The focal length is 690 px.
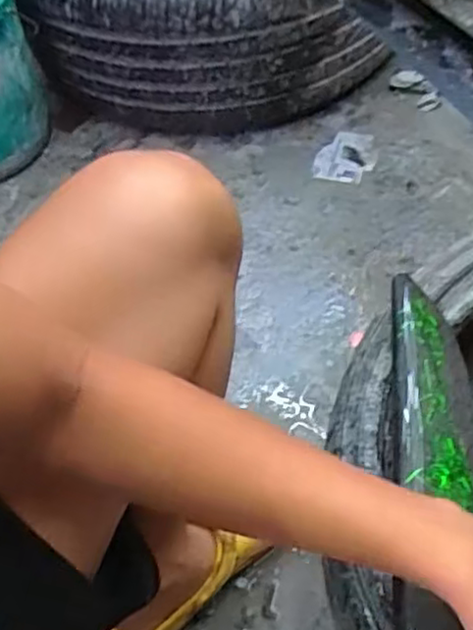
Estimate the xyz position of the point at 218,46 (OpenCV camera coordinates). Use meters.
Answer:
(-0.021, -0.358, 0.946)

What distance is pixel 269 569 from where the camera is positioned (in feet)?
2.336

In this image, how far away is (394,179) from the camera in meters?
1.013

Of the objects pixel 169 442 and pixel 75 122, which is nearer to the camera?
pixel 169 442

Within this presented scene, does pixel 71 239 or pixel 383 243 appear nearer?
pixel 71 239

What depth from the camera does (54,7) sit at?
0.967 meters

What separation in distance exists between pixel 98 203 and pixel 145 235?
0.030m

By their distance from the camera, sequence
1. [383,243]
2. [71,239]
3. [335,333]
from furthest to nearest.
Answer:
[383,243] > [335,333] > [71,239]

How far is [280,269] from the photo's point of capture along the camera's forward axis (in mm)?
932

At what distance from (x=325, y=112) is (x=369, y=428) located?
2.254ft

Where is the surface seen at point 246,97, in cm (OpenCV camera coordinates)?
(1.8, -31.5, 102.2)

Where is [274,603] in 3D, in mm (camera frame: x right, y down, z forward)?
(39, 296, 689)

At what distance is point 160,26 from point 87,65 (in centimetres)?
14.9

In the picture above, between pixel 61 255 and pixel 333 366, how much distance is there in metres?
0.495

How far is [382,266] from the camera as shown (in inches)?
35.93

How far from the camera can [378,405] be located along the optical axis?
54.9 cm

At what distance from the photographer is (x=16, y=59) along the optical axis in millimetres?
967

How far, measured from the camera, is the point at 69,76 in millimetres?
1060

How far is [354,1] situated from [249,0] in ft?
0.461

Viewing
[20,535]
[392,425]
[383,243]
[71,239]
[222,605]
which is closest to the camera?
[71,239]

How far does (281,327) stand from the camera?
879 mm

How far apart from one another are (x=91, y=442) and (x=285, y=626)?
17.09 inches

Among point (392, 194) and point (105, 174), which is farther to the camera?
point (392, 194)
